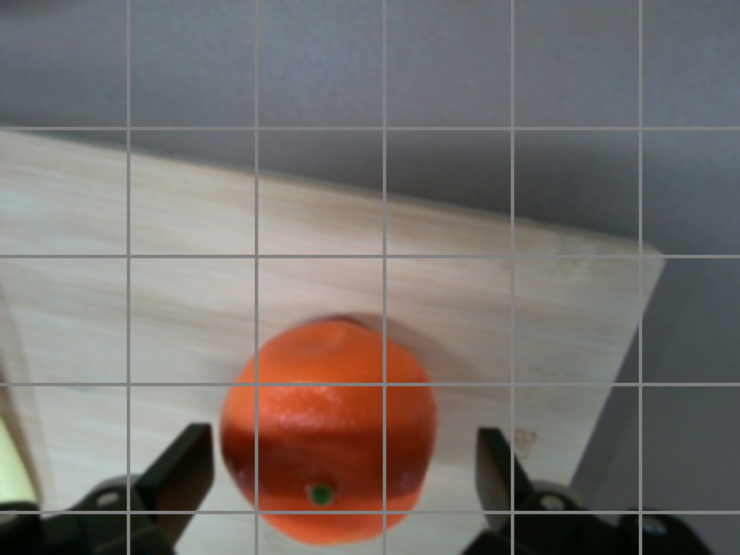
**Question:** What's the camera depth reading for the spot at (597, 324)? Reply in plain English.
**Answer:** From the viewpoint of this photo, the spot at (597, 324) is 170 mm away.

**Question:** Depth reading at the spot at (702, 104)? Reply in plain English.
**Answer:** The range from the camera to the spot at (702, 104) is 153 mm.

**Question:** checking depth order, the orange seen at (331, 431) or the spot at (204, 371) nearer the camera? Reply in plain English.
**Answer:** Between the orange seen at (331, 431) and the spot at (204, 371), the one closer to the camera is the orange seen at (331, 431).

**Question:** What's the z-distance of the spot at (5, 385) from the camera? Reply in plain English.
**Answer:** The z-distance from the camera to the spot at (5, 385) is 204 mm.

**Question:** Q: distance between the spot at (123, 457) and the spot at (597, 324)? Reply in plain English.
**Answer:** Between the spot at (123, 457) and the spot at (597, 324), the distance is 221 mm.

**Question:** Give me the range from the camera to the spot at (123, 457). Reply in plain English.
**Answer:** In this image, the depth of the spot at (123, 457) is roughly 213 mm.

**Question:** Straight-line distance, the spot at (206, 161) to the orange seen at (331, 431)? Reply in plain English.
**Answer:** The 3D distance between the spot at (206, 161) and the orange seen at (331, 431) comes to 109 mm.

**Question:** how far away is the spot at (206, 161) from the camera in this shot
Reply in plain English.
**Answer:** The z-distance from the camera to the spot at (206, 161) is 169 mm.

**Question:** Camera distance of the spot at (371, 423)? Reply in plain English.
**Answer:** The z-distance from the camera to the spot at (371, 423) is 134 mm.

